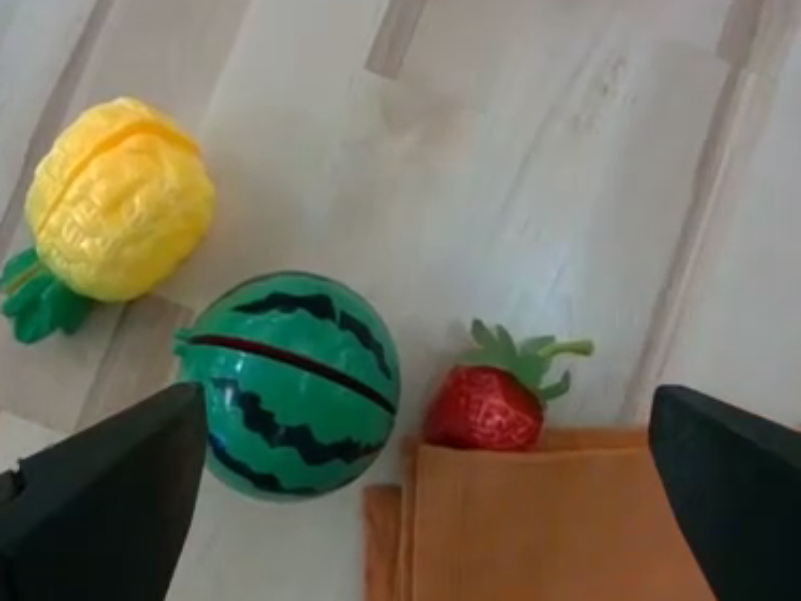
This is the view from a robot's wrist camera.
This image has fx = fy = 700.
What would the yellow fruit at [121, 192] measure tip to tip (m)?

0.074

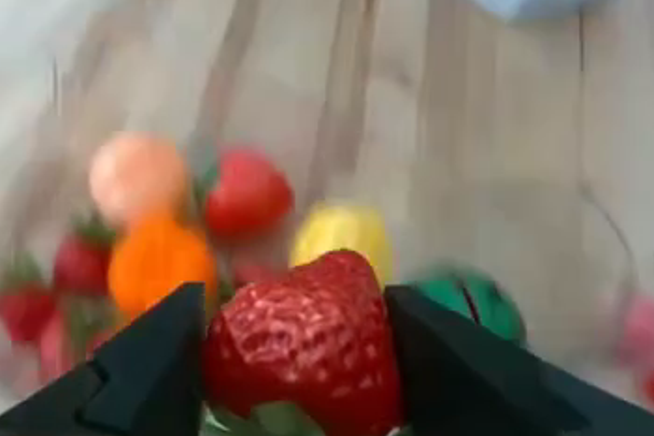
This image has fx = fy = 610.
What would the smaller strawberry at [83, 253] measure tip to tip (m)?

0.038

